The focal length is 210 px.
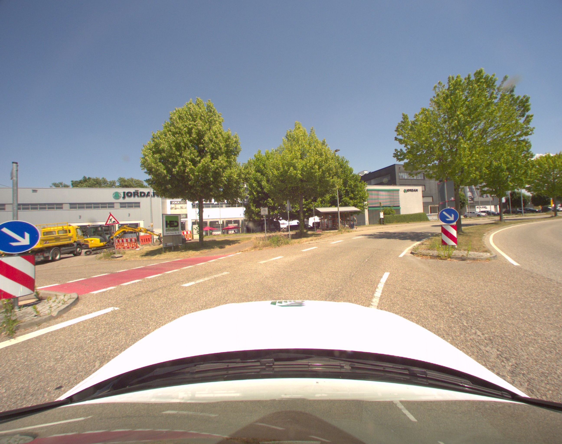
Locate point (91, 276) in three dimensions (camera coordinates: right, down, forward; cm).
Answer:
(-707, 201, 769)

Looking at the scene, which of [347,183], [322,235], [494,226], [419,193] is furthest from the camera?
[419,193]

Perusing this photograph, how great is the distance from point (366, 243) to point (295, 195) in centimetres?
739

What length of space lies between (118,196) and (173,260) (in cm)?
4008

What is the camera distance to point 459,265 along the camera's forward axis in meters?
6.25

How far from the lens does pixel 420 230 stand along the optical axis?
1962 centimetres

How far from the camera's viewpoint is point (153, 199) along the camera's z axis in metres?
42.3

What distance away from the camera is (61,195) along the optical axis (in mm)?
37823

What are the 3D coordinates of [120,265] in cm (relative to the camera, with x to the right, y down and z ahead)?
(-808, 220, 1035)

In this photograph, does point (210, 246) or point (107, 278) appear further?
point (210, 246)

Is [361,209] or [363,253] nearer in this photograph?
[363,253]

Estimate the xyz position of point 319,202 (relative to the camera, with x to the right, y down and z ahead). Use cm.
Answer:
(427, -232, 2640)

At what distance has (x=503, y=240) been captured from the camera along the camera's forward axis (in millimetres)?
11288

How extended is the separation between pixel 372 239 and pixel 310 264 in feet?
28.8

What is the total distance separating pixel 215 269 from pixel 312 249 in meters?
5.10

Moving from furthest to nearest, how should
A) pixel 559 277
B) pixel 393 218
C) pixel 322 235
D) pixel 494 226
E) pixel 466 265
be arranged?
1. pixel 393 218
2. pixel 494 226
3. pixel 322 235
4. pixel 466 265
5. pixel 559 277

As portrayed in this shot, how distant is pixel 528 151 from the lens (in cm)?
2179

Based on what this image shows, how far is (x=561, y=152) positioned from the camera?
26.3m

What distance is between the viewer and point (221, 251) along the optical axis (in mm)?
12923

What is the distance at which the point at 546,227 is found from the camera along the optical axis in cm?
1768

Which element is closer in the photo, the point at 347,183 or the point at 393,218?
the point at 347,183

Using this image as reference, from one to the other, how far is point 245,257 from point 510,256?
32.3 ft

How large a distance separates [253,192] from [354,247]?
18453 mm
